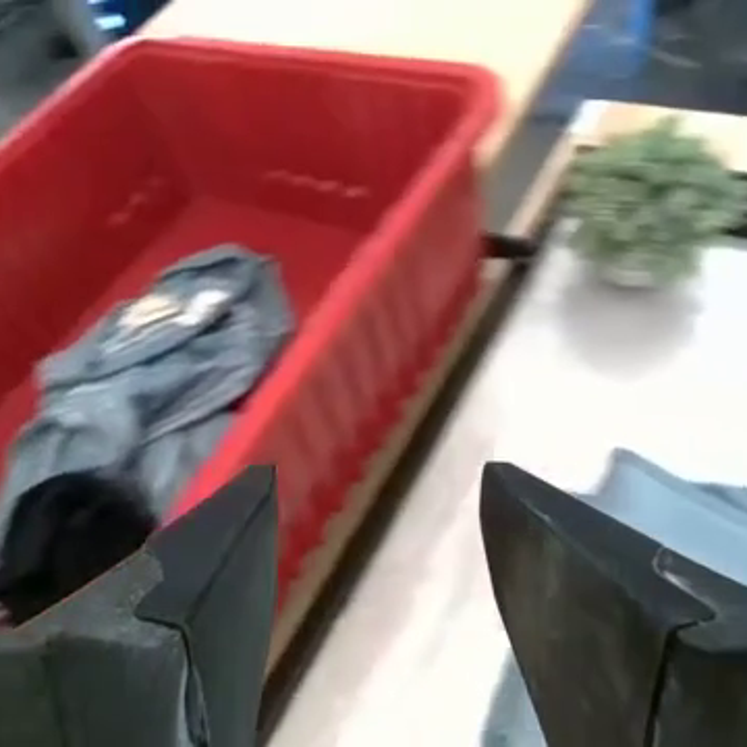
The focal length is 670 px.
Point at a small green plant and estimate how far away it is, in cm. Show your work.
Location: (654, 198)
Edges: (586, 149), (696, 256)
Span in pixels = √((696 - 586)² + (256 - 149)²) = 153 px
Real span ≈ 13.1 cm
Depth = focal length × real span / span in pixels = 670 × 13.1 / 153 = 57.4 cm
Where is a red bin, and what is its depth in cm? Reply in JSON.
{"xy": [272, 73], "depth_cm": 62.3}
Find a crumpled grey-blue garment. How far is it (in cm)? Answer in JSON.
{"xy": [148, 384], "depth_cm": 59.5}
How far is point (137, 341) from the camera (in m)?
0.631
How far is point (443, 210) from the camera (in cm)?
50.7
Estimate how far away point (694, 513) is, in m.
0.438
